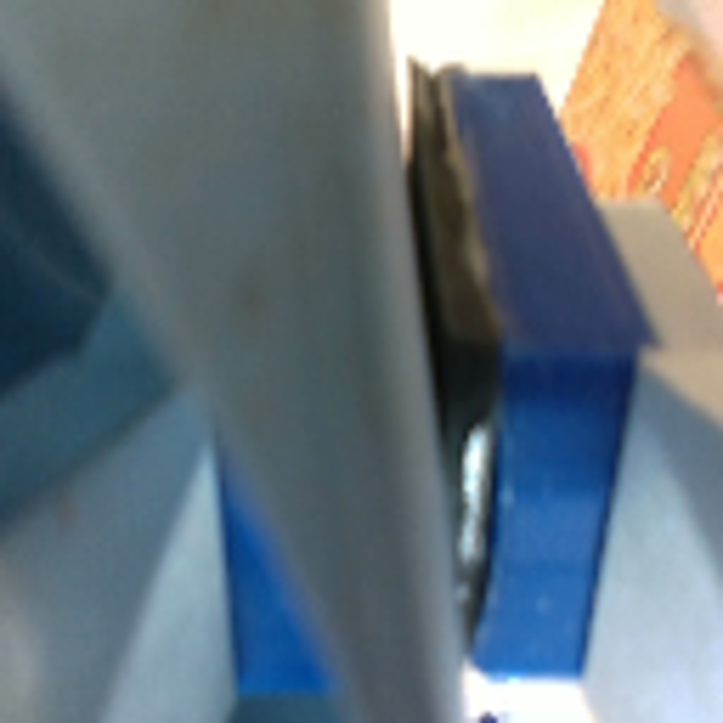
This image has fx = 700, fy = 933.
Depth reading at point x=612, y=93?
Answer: Maybe 37.0 centimetres.
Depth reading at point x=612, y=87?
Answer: Maybe 36.9 centimetres.
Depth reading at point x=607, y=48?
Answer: Maybe 36.4 centimetres.
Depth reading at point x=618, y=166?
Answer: Maybe 38.0 centimetres.
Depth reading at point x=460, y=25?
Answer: Maybe 35.6 centimetres.
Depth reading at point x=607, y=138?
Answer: Maybe 37.8 centimetres.
